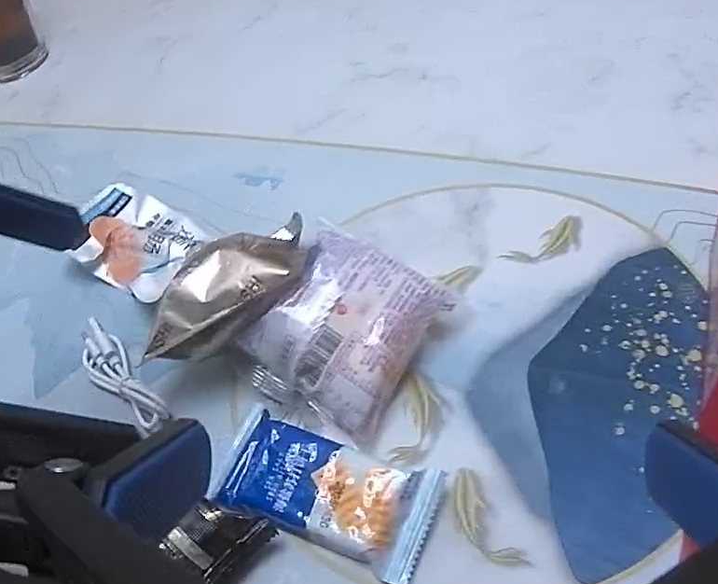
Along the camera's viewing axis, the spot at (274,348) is 0.305 metres out.
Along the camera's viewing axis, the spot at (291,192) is 0.428 metres out.
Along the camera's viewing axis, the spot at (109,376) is 0.344 metres out.
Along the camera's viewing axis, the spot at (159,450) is 0.117 metres out.
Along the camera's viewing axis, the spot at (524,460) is 0.289 metres out.
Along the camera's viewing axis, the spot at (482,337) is 0.336 metres out.
